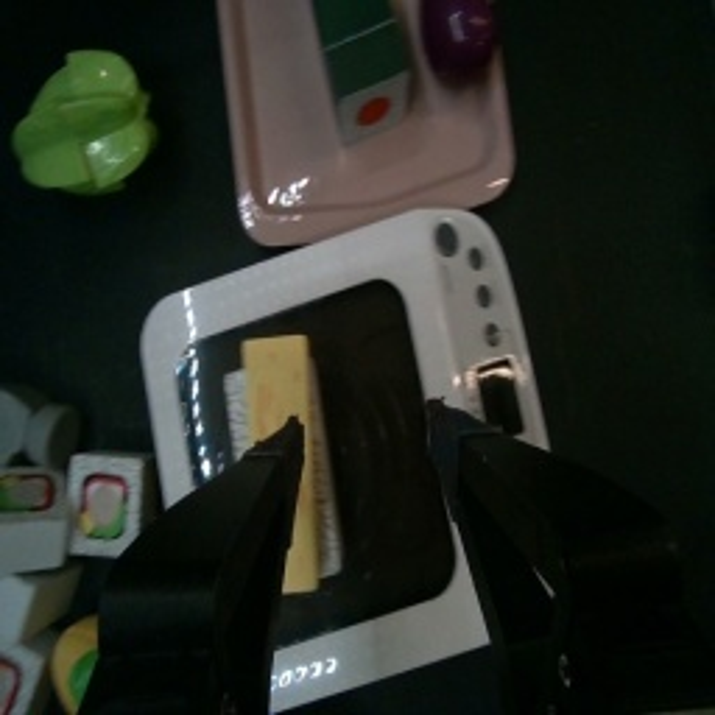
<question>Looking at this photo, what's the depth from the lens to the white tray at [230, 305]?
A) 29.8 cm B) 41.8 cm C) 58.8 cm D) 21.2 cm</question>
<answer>D) 21.2 cm</answer>
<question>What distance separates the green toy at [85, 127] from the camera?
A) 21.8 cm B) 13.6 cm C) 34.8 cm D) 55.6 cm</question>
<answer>A) 21.8 cm</answer>
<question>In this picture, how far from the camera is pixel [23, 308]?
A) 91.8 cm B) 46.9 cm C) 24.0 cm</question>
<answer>C) 24.0 cm</answer>
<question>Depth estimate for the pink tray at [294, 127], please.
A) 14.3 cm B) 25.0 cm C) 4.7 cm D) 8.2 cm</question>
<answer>B) 25.0 cm</answer>
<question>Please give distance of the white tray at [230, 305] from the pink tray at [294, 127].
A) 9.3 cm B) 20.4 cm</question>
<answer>A) 9.3 cm</answer>
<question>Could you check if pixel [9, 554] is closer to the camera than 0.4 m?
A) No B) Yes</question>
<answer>B) Yes</answer>
